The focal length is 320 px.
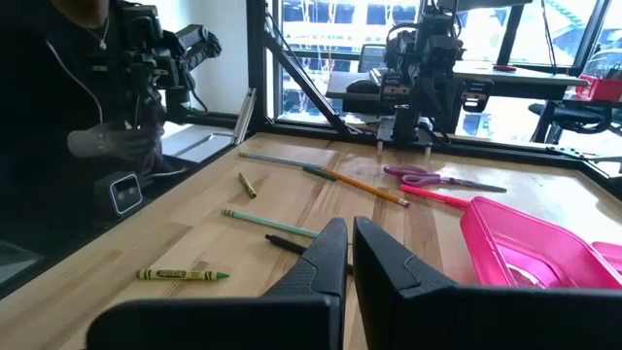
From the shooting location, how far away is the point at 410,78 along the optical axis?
1.776ft

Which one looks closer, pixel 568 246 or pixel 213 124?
pixel 568 246

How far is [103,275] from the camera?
12.47 inches

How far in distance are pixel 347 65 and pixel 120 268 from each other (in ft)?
10.127

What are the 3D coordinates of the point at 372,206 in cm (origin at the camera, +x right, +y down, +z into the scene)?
(8.4, 4.5, 47.0)

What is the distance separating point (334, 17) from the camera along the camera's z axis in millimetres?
3018

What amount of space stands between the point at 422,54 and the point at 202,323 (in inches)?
24.27

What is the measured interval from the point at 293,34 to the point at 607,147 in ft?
9.440

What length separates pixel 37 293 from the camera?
0.965ft

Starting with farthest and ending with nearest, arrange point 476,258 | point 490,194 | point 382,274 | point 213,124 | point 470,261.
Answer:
point 213,124 → point 490,194 → point 470,261 → point 476,258 → point 382,274

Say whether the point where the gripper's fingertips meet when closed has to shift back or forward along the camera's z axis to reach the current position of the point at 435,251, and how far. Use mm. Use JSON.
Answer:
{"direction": "forward", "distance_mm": 268}

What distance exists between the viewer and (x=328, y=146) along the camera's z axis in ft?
2.334

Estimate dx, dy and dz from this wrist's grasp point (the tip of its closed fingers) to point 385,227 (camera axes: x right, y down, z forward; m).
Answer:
(0.081, 0.049, 0.310)

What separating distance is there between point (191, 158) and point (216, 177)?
0.102 metres

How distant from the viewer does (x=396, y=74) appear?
541 mm

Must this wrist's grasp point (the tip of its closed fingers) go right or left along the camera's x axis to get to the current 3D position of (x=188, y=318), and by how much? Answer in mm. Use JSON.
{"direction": "left", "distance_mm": 25}

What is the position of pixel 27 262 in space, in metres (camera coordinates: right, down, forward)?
(-0.299, 0.089, 0.323)

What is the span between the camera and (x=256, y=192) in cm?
49.5

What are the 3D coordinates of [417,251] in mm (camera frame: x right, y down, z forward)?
(121, 89, 375)

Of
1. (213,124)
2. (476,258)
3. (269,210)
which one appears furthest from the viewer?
(213,124)

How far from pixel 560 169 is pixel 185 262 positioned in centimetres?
71.6

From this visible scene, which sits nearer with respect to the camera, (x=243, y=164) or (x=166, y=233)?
(x=166, y=233)

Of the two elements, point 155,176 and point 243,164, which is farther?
point 243,164

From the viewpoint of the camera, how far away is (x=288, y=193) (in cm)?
49.6

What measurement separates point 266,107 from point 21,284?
564mm

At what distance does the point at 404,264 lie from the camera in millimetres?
69

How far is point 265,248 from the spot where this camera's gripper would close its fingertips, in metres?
0.276
